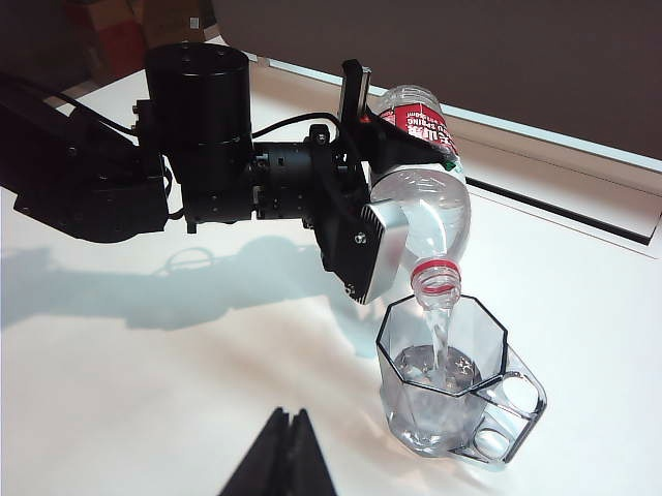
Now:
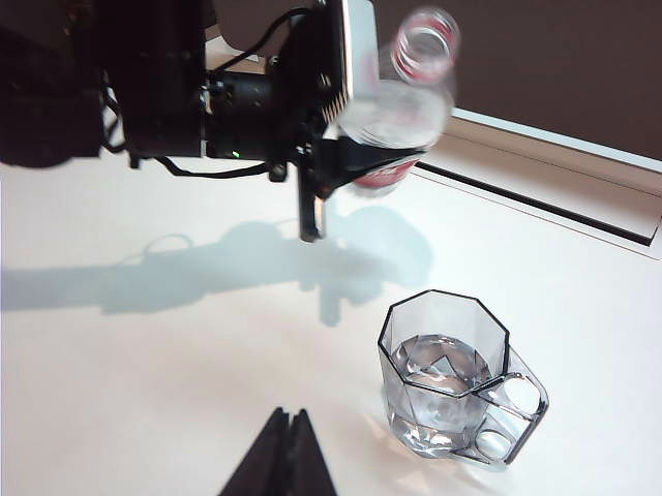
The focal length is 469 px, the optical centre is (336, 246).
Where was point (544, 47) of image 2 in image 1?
[545, 47]
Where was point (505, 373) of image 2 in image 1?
[503, 372]
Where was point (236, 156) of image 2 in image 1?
moved
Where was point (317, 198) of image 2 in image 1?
moved
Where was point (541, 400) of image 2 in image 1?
[539, 399]
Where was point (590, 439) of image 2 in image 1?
[589, 439]
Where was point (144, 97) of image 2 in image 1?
moved
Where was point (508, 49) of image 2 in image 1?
[509, 49]
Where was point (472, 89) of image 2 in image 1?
[473, 89]
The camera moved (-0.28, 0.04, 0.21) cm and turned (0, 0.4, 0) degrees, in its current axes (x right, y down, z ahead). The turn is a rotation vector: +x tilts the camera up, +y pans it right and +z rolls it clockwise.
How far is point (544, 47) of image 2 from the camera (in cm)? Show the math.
In image 1: (545, 47)
Lens distortion: small
Corrected for the turn = (545, 47) rotated by (0, -0.4, 0) degrees = (541, 48)
Shift in x = 541 − 544 = -3 px, too small to triangulate
Depth ≈ 56.1 cm
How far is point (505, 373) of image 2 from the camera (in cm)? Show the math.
In image 1: (503, 372)
Lens distortion: small
Corrected for the turn = (503, 372) rotated by (0, -0.4, 0) degrees = (499, 372)
Shift in x = 499 − 505 = -6 px, too small to triangulate
Depth ≈ 27.8 cm
